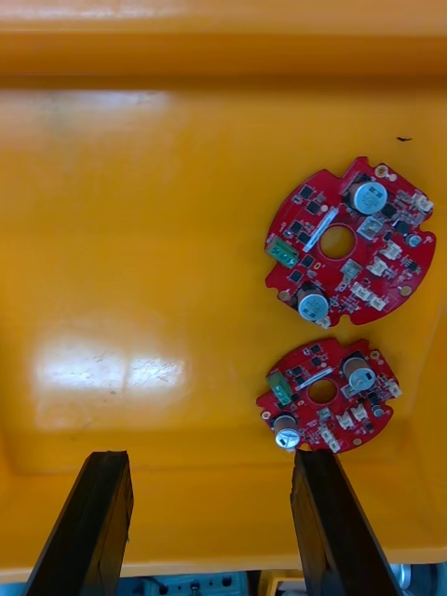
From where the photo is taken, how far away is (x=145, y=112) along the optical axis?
17.8cm

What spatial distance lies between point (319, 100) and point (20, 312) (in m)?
0.206

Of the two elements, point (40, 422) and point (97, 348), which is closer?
point (97, 348)

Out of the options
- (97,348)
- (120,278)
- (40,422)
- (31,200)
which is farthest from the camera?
(40,422)

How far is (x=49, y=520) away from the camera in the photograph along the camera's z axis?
0.249m

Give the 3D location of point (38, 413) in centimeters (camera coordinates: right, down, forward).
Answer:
(-12.4, 8.8, 25.6)

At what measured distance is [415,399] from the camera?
0.858 ft

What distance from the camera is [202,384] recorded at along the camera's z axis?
0.822ft

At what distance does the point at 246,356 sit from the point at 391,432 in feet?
0.436

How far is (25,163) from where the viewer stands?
0.610 ft

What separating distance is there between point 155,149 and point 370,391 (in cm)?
20.4

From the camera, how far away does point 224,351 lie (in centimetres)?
24.0

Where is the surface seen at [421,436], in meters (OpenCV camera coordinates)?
(0.149, 0.106, 0.260)

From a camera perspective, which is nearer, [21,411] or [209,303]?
[209,303]

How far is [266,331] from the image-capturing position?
234mm

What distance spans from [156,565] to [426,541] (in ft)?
0.584

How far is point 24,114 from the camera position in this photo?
6.94 inches

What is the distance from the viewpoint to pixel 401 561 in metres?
0.239

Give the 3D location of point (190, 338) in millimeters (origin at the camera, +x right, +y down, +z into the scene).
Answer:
(-15, 32, 235)

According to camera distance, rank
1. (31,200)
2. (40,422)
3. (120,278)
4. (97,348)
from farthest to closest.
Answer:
(40,422) → (97,348) → (120,278) → (31,200)

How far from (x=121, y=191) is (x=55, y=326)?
96mm

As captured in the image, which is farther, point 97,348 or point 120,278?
point 97,348

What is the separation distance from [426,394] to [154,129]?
244 millimetres
